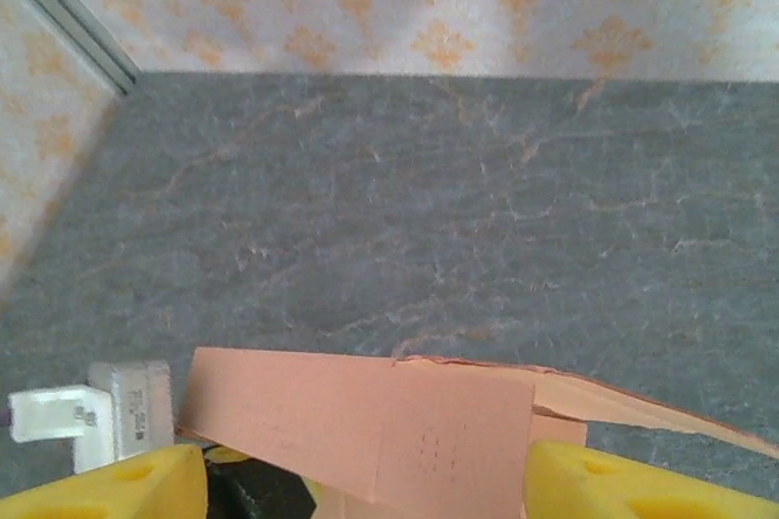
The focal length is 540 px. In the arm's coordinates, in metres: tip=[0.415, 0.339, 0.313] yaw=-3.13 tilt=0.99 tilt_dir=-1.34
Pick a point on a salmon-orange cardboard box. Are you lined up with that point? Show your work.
Salmon-orange cardboard box: pixel (414, 445)
Spot straight below the gripper: (423, 492)
Error right in the picture ≈ -0.002 m
Error up in the picture ≈ 0.012 m
Picture right, in the arm's axes = (cos(yaw), sin(yaw)) = (cos(-3.13), sin(-3.13)) = (-1.000, -0.012)
Picture up, in the arm's axes = (-sin(yaw), cos(yaw)) = (0.012, -1.000)
Move = error right × picture right + error up × picture up = -0.002 × (-1.000, -0.012) + 0.012 × (0.012, -1.000) = (0.002, -0.012) m
New position = tip + move = (0.415, 0.339) + (0.002, -0.012) = (0.417, 0.327) m
Distance to move = √(0.002² + (-0.012)²) = 0.012 m
Lined up (within 0.02 m)? 0.012 < 0.02, so yes
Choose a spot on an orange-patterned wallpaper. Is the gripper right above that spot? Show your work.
Orange-patterned wallpaper: pixel (596, 8)
Spot straight below the gripper: (423, 492)
Error right in the picture ≈ 0.119 m
Error up in the picture ≈ 0.356 m
Picture right, in the arm's axes = (cos(yaw), sin(yaw)) = (cos(-3.13), sin(-3.13)) = (-1.000, -0.012)
Picture up, in the arm's axes = (-sin(yaw), cos(yaw)) = (0.012, -1.000)
Move = error right × picture right + error up × picture up = 0.119 × (-1.000, -0.012) + 0.356 × (0.012, -1.000) = (-0.115, -0.357) m
New position = tip + move = (0.415, 0.339) + (-0.115, -0.357) = (0.300, -0.018) m
Distance to move = √((-0.115)² + (-0.357)²) = 0.375 m
Lined up (within 0.02 m)? 0.375 ≥ 0.02, so no
